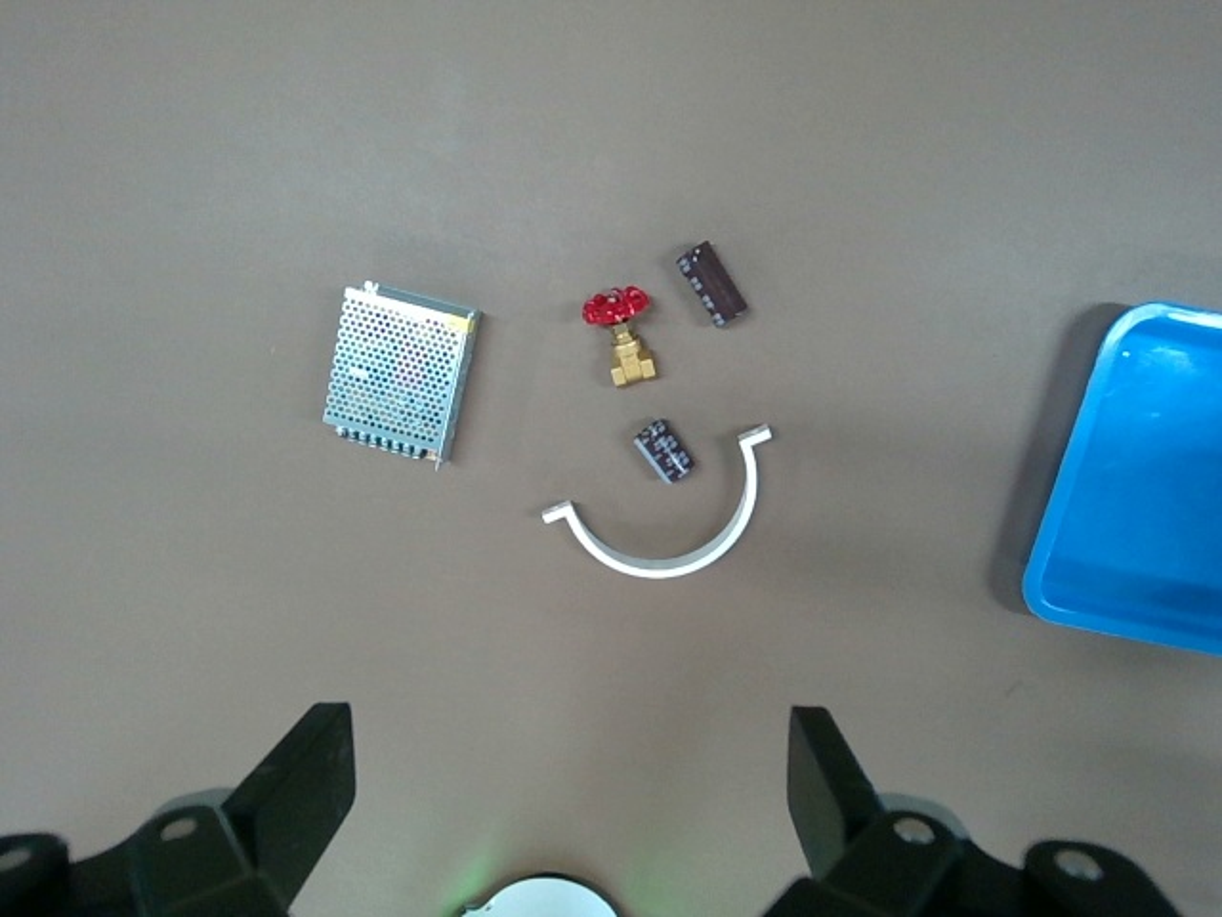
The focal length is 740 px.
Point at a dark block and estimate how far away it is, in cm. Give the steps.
Location: (709, 283)
Endpoints: (689, 249), (735, 317)
Size in pixels = √((735 - 689)² + (317 - 249)²) = 82 px
Real size ≈ 6.3 cm
Distance = focal length · real size / size in pixels = 740 · 6.3 / 82 = 56.9 cm
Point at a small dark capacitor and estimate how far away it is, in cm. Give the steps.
Location: (663, 451)
Endpoints: (645, 425), (683, 476)
Size in pixels = √((683 - 645)² + (476 - 425)²) = 64 px
Real size ≈ 5.1 cm
Distance = focal length · real size / size in pixels = 740 · 5.1 / 64 = 59.0 cm
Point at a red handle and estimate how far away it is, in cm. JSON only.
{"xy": [615, 304], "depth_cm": 56.2}
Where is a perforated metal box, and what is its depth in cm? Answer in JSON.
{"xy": [400, 371], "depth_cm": 58.9}
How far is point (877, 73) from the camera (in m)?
0.552
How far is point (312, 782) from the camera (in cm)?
13.1
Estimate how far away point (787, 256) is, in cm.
58.4
